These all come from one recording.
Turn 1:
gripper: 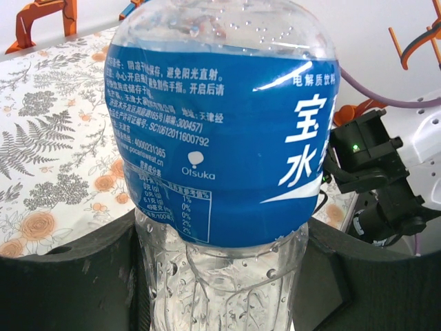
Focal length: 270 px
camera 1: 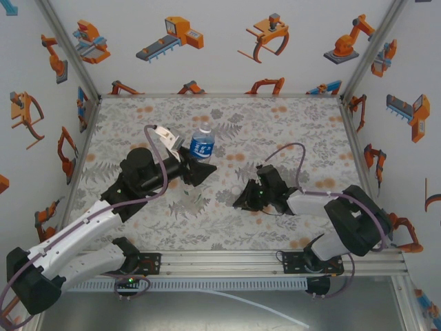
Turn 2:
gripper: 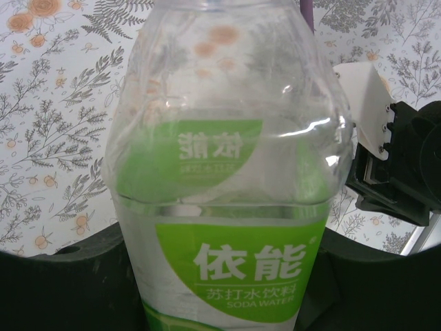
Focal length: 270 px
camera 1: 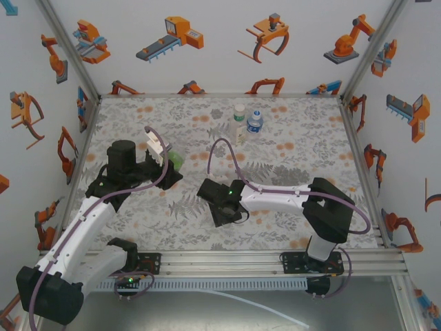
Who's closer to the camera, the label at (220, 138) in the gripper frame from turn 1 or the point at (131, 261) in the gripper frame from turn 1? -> The label at (220, 138) in the gripper frame from turn 1
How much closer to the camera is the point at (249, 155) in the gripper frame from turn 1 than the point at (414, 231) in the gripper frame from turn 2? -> 274 millimeters
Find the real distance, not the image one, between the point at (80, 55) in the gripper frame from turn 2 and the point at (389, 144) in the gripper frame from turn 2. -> About 377 millimeters
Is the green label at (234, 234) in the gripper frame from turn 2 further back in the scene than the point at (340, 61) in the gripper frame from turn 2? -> No
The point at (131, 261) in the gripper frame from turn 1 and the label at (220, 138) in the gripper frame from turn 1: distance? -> About 61 millimeters
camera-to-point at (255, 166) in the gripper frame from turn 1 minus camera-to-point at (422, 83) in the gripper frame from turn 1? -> About -534 millimeters
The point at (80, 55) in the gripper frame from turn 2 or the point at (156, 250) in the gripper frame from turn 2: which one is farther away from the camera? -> The point at (80, 55) in the gripper frame from turn 2
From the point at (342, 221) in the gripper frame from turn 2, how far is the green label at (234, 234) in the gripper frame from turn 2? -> About 311 millimeters
